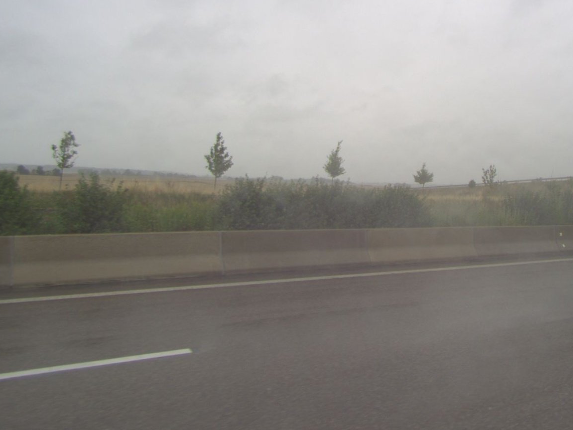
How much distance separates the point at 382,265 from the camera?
11.6 m

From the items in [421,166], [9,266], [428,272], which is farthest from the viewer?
[421,166]

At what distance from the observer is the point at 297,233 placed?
430 inches

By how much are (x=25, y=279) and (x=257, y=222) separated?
4.36 metres

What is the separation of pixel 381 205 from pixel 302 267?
304 centimetres

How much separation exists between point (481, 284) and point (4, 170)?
846cm

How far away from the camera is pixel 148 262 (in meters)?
9.56

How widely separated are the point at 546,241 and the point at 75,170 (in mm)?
8746

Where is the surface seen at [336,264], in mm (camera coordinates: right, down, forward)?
(1147, 1083, 11151)

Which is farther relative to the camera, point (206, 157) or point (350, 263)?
point (206, 157)

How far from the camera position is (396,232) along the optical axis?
12043 millimetres

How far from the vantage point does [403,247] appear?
39.4 ft

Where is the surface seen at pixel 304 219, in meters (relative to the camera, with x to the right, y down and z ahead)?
(0.44, 0.09, 11.34)

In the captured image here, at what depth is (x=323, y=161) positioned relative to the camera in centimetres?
4029

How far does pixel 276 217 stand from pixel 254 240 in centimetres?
88

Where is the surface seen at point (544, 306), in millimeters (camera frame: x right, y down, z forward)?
(2487, 849, 4487)

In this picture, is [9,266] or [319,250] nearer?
[9,266]

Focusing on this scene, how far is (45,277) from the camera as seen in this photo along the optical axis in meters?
8.86

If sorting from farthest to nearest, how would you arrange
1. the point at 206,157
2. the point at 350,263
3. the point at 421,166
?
the point at 421,166 > the point at 206,157 > the point at 350,263

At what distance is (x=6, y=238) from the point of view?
28.7ft

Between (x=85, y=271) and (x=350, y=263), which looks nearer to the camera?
(x=85, y=271)

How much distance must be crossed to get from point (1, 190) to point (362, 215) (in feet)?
24.4

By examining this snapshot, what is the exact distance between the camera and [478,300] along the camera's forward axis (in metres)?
4.83
